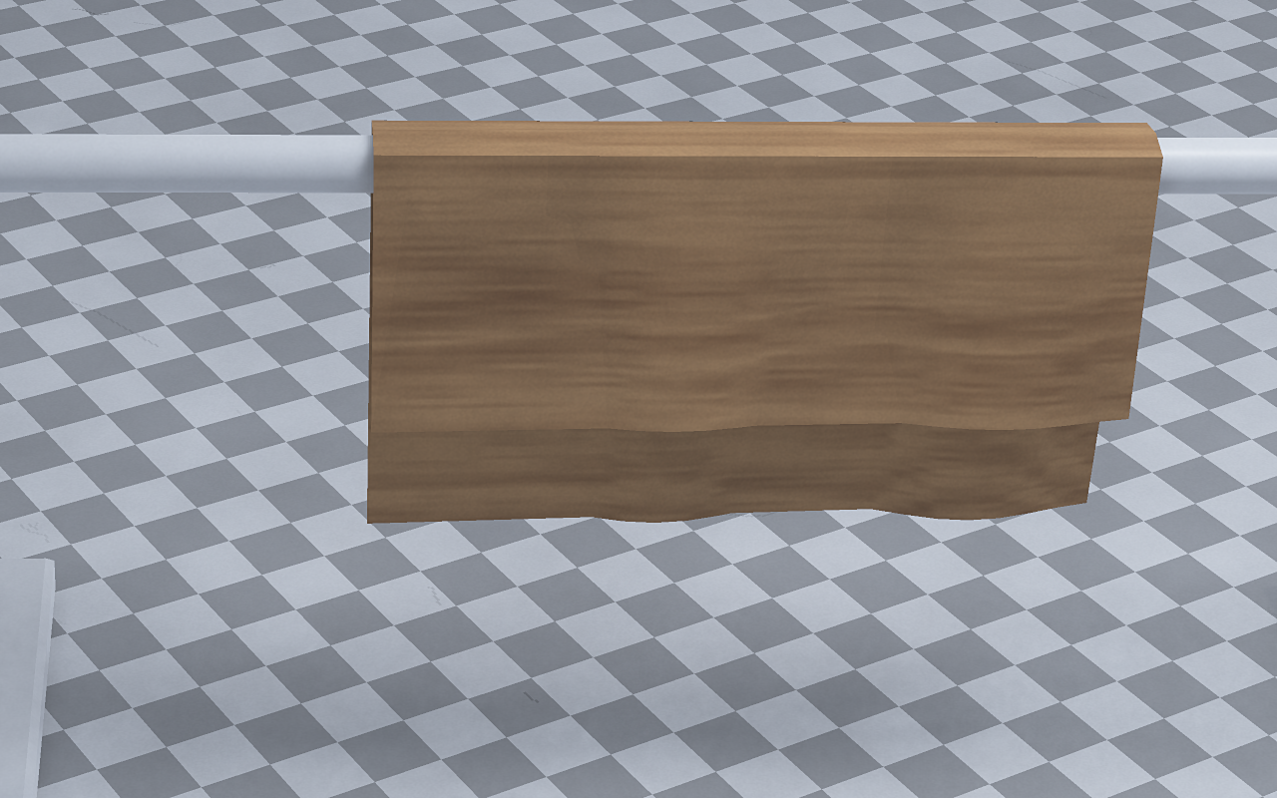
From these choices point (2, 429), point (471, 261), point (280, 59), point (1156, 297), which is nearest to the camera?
point (471, 261)

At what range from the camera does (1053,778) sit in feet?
2.832

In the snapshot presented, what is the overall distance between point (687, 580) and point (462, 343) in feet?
0.559

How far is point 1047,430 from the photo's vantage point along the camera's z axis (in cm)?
83.1

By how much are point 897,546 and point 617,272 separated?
0.657 ft

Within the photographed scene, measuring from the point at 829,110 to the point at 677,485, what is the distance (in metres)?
0.368

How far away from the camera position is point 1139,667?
0.905m

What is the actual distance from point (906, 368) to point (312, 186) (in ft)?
0.452

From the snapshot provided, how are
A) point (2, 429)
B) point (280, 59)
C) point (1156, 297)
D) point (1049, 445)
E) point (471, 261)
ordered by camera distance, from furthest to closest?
point (280, 59) > point (1156, 297) > point (2, 429) > point (1049, 445) > point (471, 261)

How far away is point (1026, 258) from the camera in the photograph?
78.1 cm

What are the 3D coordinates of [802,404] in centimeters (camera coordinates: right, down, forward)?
(3.6, 0.1, 79.5)

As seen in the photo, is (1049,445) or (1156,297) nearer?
(1049,445)

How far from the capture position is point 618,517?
83.1 centimetres

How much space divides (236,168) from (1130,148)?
0.631 ft

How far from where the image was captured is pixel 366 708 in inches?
34.42

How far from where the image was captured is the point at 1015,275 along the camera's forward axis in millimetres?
783

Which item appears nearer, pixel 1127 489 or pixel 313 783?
pixel 313 783

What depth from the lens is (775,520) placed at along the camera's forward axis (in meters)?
0.957

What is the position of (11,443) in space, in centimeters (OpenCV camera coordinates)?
(-17.0, 1.2, 97.2)

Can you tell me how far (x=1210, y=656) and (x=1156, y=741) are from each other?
42mm

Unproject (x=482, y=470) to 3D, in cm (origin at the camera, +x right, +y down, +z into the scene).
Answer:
(-3.6, 1.6, 82.1)

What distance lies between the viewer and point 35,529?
936 mm

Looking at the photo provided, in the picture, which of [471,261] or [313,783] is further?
[313,783]
